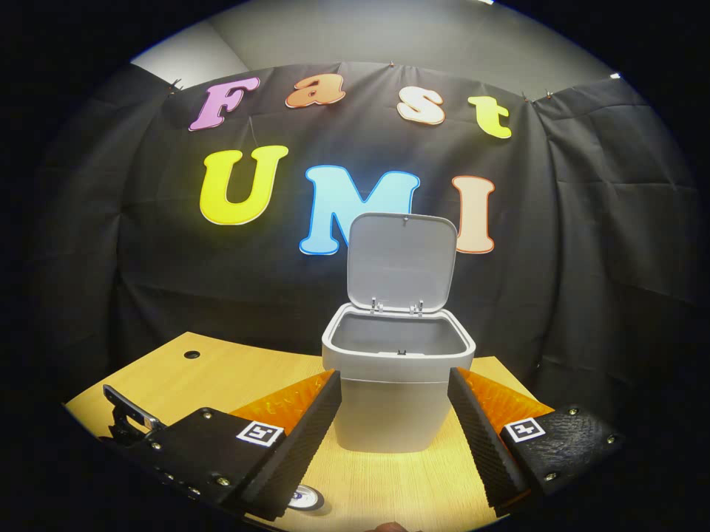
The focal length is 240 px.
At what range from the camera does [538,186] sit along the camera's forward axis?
0.649m

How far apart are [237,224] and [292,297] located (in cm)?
29.9

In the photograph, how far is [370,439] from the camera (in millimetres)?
269

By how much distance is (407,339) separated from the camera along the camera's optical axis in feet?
1.410

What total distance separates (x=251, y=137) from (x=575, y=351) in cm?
140.8

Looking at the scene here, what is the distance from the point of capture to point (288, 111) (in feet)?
2.026

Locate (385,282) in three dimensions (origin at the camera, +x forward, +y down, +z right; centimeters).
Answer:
(41.6, 3.4, 5.4)

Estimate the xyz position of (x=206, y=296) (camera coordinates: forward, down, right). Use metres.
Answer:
(0.666, 0.108, -0.502)

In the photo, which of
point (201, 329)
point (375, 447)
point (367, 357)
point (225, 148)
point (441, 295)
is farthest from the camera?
point (201, 329)

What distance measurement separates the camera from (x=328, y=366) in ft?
0.836

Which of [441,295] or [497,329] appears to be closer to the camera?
[441,295]

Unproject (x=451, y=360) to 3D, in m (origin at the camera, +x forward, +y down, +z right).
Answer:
(0.229, 0.121, 0.105)

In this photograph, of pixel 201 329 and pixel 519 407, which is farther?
pixel 201 329

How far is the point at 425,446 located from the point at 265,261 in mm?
647

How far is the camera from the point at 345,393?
10.06 inches

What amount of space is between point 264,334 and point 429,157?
834 mm

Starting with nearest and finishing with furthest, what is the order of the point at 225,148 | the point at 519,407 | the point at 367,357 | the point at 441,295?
1. the point at 519,407
2. the point at 367,357
3. the point at 441,295
4. the point at 225,148

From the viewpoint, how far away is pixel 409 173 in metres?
0.662

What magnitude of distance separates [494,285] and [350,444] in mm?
700

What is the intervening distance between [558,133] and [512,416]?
1.198m

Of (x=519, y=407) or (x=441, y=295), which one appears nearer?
(x=519, y=407)

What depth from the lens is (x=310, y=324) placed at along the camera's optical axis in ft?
2.281

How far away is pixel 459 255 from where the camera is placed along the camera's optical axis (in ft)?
2.279
